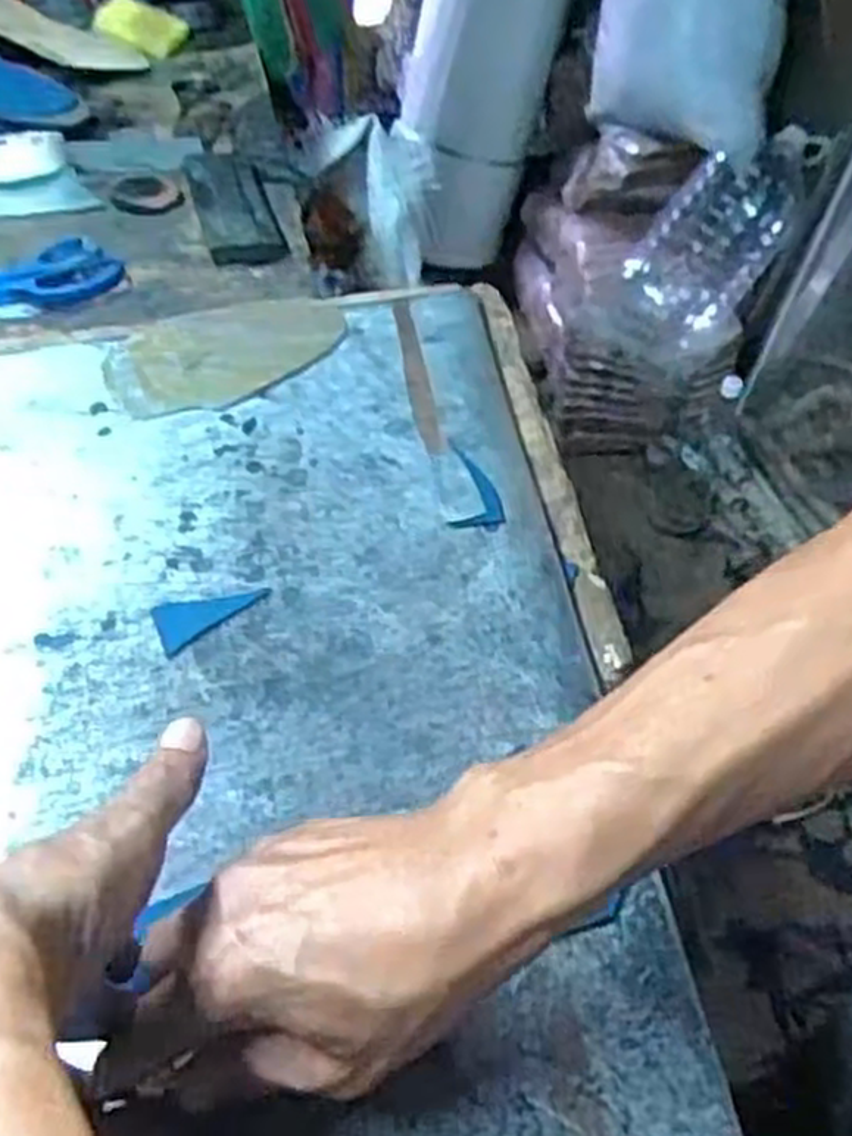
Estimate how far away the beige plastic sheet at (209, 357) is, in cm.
66.9
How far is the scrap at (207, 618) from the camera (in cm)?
53.2
